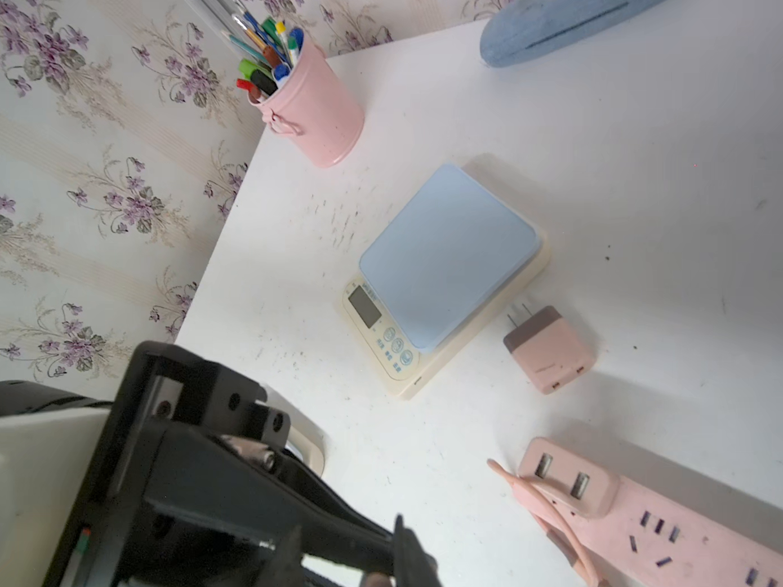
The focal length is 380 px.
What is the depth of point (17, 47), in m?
0.469
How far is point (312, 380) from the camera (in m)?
0.422
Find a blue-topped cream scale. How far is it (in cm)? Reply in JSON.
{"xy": [457, 254], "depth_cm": 31.5}
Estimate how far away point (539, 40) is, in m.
0.339
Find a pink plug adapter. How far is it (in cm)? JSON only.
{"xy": [543, 343], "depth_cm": 26.3}
